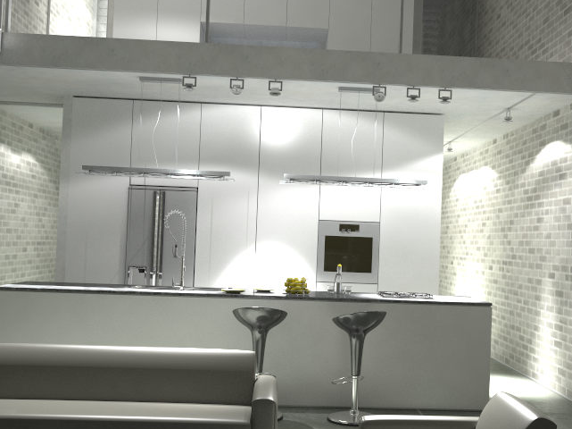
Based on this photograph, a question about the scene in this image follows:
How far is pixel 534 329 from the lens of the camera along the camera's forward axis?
8851 millimetres

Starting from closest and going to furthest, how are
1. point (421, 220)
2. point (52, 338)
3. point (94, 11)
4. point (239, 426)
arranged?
point (239, 426), point (52, 338), point (421, 220), point (94, 11)

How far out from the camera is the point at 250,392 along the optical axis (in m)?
5.29

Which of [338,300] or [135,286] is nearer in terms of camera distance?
[338,300]

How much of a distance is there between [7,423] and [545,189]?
623 cm

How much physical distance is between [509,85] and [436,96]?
0.80 meters

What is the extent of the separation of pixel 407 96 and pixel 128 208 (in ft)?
11.2

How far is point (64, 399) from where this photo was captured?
5.25 metres

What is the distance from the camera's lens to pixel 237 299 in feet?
23.1

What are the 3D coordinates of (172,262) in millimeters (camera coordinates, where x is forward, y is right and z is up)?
(8896, -1258, -532)

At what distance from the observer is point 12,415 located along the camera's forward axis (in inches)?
182

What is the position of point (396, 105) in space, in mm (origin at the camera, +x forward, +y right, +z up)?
(8677, 1221, 1195)

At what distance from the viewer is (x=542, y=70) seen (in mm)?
7535

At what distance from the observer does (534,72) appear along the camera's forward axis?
7.53 meters

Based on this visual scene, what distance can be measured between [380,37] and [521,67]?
3.92 metres

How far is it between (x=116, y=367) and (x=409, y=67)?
4003 millimetres

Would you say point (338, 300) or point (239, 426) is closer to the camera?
point (239, 426)

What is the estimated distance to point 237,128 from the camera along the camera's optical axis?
8993 millimetres

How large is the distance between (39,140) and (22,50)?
7.46 ft

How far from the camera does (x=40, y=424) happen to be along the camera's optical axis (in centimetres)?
461

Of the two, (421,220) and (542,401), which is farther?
(421,220)

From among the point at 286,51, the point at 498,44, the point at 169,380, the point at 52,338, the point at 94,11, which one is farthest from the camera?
the point at 94,11

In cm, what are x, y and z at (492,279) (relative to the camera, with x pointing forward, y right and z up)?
(1071, 283, -89)
